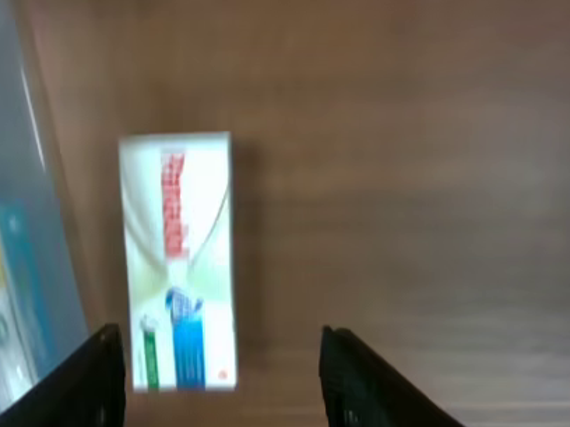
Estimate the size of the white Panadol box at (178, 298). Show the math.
Physical span ≈ 12.0 cm
Opposite edges: (174, 135), (181, 388)
Apparent span = √((181 − 174)² + (388 − 135)²) = 253 px
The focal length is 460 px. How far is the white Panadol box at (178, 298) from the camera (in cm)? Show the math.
Distance from the camera = focal length × physical span / apparent span = 460 × 12.0 / 253 = 21.8 cm
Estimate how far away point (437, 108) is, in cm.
22.4
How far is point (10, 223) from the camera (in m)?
0.22
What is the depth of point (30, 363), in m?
0.21
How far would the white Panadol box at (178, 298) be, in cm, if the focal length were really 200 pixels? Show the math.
Distance from the camera = focal length × physical span / apparent span = 200 × 12.0 / 253 = 9.5 cm
